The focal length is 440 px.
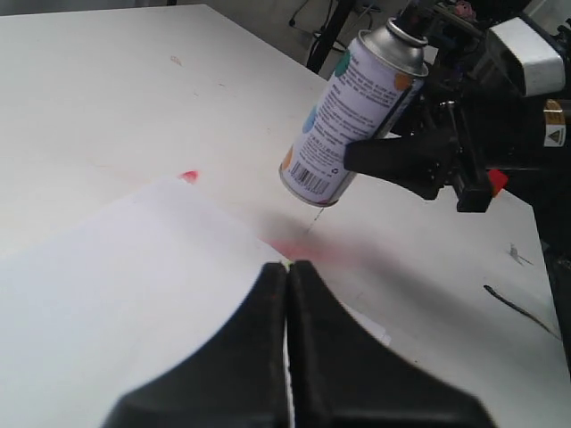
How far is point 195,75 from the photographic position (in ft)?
1.97

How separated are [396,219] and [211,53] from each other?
0.39 m

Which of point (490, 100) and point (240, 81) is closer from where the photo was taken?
point (490, 100)

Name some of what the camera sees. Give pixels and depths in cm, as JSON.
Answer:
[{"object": "can", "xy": [343, 117], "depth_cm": 30.0}]

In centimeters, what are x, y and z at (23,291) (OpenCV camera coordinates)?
(-15.4, 5.7, 26.3)

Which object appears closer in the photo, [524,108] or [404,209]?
[524,108]

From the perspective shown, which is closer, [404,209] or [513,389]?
[513,389]

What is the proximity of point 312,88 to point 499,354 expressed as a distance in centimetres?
50.3

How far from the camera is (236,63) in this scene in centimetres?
69.6

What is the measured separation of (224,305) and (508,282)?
37.2 centimetres

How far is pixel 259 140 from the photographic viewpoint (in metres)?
0.53

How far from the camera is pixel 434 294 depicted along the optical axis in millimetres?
440

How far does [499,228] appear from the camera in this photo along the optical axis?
63.1 centimetres

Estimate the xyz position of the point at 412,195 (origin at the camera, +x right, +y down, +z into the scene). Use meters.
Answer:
(0.174, 0.002, 0.594)

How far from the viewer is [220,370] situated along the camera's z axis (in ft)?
0.22

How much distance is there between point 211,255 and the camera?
0.35 m

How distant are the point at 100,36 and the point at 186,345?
1.480 ft

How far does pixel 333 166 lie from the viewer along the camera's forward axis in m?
0.33
